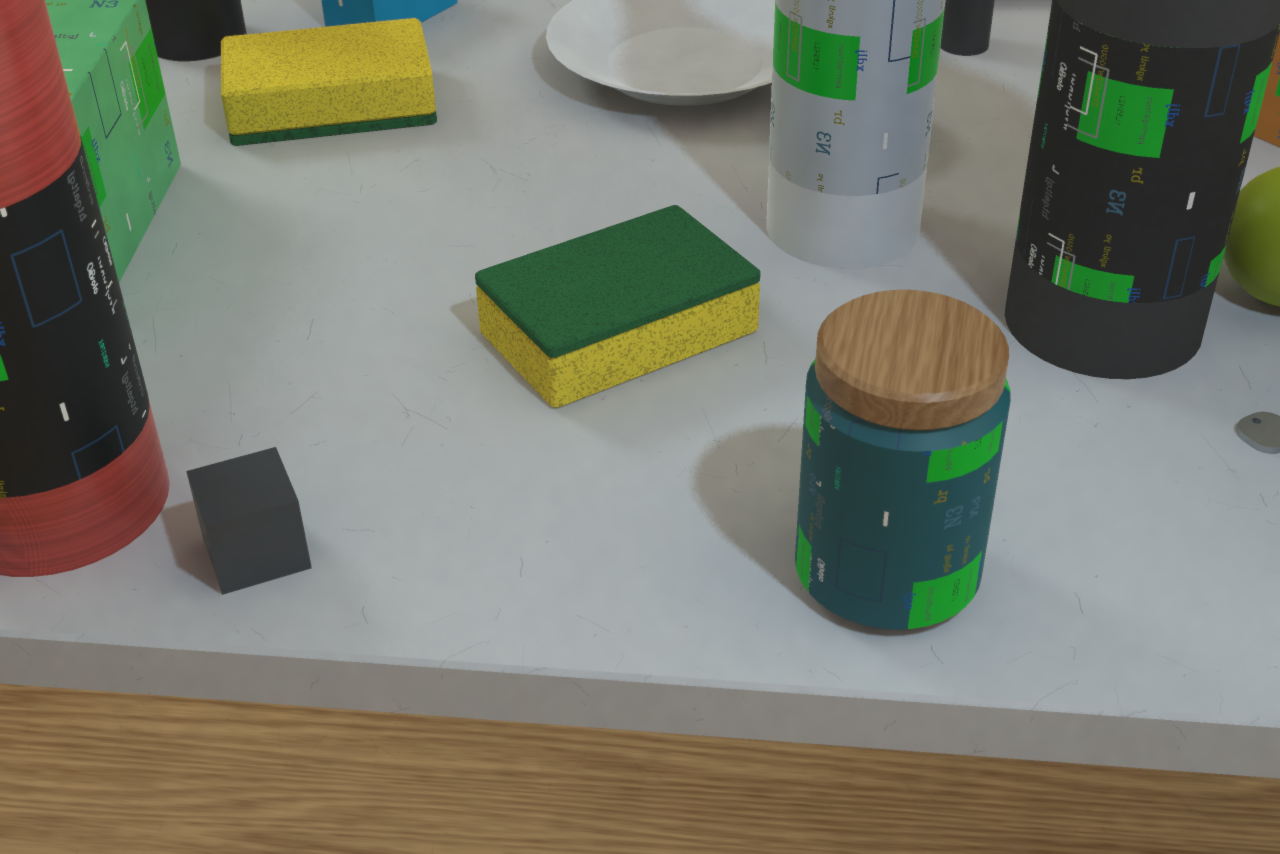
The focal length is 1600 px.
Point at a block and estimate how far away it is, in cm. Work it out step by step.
Location: (249, 520)
Opposite edges: (234, 458), (267, 581)
Size in pixels = sqrt((267 - 234)**2 + (581 - 458)**2) = 127 px
True size ~ 4.8 cm
Depth = focal length * true size / size in pixels = 1600 * 4.8 / 127 = 60.5 cm
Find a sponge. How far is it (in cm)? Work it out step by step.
Location: (617, 303)
Opposite edges: (495, 346), (747, 261)
Size in pixels = sqrt((747 - 495)**2 + (346 - 261)**2) = 266 px
True size ~ 11.8 cm
Depth = focal length * true size / size in pixels = 1600 * 11.8 / 266 = 71.0 cm
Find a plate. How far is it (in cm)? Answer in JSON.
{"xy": [668, 47], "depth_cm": 95.0}
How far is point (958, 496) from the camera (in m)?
0.538
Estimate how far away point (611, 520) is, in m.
0.630
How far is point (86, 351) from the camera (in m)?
0.570
